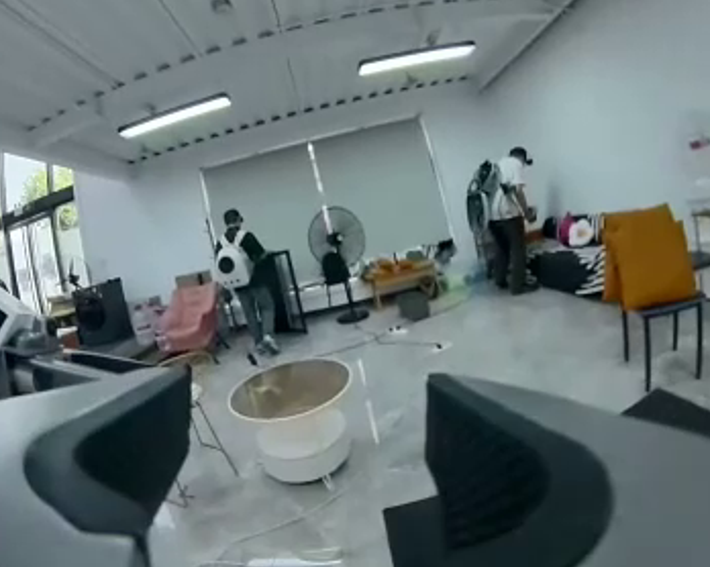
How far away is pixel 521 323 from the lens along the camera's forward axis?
104.81 inches

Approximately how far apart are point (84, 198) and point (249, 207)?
300.0 cm

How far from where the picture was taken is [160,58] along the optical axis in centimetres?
181.5

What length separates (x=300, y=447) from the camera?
1.344 metres

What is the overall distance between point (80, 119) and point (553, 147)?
530.7 centimetres

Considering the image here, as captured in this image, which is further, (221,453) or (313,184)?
(313,184)

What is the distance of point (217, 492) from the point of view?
139.0 cm

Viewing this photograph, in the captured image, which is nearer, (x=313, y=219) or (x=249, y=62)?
(x=249, y=62)

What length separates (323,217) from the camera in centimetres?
426.7

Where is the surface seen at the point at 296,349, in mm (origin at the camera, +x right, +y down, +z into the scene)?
(-626, 743, 3384)

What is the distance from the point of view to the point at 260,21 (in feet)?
5.926

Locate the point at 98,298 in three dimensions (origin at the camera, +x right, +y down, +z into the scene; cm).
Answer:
(-350.8, 36.4, 344.2)

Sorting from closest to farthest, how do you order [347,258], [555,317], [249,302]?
[555,317]
[249,302]
[347,258]

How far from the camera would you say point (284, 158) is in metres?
4.285

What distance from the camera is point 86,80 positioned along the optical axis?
1.660 metres

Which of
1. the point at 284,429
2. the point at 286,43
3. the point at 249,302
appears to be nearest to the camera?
the point at 284,429

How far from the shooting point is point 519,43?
2.865m

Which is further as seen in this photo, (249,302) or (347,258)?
(347,258)

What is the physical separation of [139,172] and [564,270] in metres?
5.834

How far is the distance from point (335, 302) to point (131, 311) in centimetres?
318.4

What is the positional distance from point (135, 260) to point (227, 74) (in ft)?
11.377

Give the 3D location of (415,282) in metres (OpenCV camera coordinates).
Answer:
(0.819, -0.005, 4.242)

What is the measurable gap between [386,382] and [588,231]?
8.900ft
